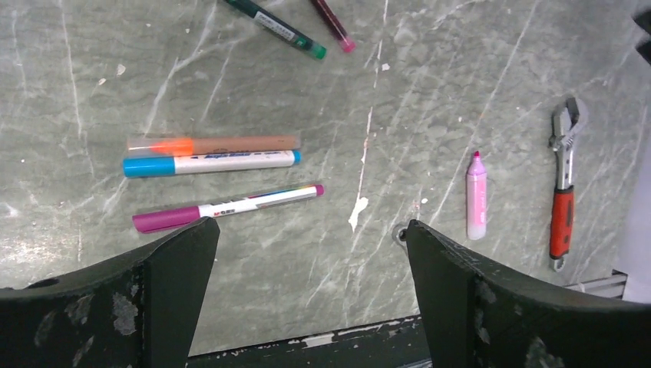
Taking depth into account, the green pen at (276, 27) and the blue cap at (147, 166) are 5.2 in apart.
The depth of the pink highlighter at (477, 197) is 14.5 in.
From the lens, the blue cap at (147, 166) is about 8.4 in away.
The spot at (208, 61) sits 9.0 in from the camera.
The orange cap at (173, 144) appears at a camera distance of 8.6 in.
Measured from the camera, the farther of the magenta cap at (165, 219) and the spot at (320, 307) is the spot at (320, 307).
